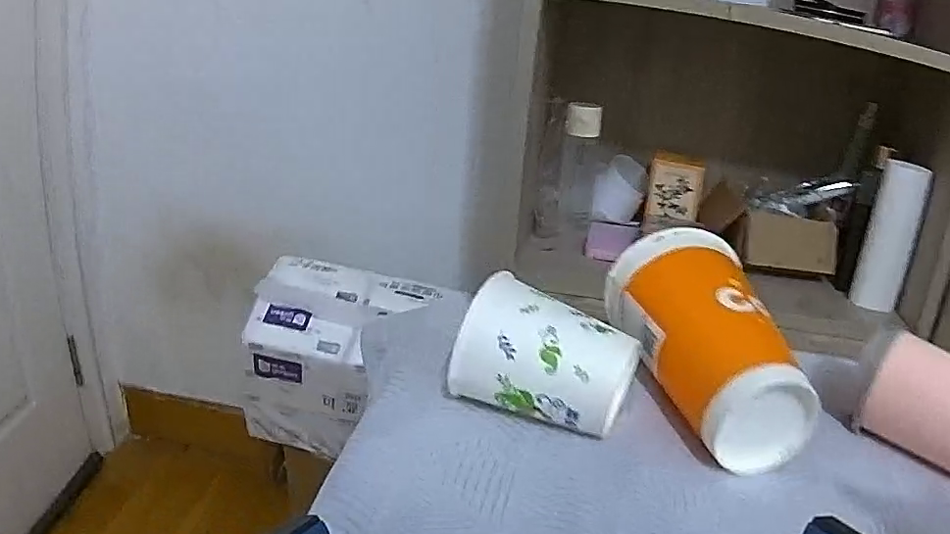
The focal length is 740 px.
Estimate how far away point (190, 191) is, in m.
1.147
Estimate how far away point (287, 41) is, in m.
1.022
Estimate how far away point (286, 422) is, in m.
0.959
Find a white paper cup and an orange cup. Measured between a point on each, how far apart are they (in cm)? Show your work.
White paper cup: at (525, 355), depth: about 34.9 cm
Orange cup: at (715, 351), depth: about 35.9 cm
Offset in the image plane: about 9.4 cm
Depth offset = 35.9 - 34.9 = 1.0 cm
Total distance = sqrt(offset in the image plane^2 + depth offset^2) = sqrt(9.4^2 + 1.0^2) = 9.5 cm
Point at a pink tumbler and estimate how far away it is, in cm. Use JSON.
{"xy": [949, 412], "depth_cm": 36.3}
